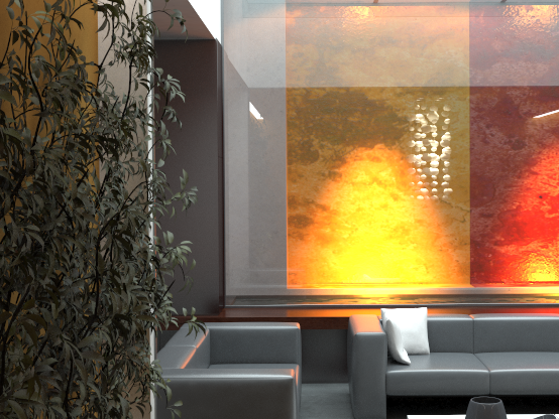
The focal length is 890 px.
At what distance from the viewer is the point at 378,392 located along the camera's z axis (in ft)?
21.3

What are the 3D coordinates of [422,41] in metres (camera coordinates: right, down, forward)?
(1.31, -1.54, 8.15)

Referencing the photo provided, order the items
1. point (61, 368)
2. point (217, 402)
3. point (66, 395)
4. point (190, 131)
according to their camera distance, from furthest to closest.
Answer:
point (190, 131) → point (217, 402) → point (61, 368) → point (66, 395)

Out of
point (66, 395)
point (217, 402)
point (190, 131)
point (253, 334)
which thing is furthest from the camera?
point (190, 131)

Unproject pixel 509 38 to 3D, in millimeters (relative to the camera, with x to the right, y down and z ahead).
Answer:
(2109, -1571, 8124)

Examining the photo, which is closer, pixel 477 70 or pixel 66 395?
pixel 66 395

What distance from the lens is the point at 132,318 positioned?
116 inches

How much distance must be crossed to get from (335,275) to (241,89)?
192 cm

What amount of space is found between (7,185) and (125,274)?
726 mm

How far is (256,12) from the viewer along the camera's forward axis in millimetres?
8206

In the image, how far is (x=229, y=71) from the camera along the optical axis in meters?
8.23

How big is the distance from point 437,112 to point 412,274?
4.97ft

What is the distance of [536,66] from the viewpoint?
812cm

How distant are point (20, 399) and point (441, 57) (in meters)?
6.82

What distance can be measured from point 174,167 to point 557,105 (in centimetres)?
353

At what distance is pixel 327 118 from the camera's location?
8.21 meters

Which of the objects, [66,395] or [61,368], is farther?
[61,368]

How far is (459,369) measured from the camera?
21.3ft

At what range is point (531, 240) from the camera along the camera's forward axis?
8172 mm

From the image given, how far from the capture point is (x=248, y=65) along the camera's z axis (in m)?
8.22

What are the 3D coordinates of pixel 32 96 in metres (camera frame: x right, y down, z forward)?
(-0.73, -0.34, 2.68)

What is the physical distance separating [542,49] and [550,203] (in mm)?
1422

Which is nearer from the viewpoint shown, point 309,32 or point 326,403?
point 326,403
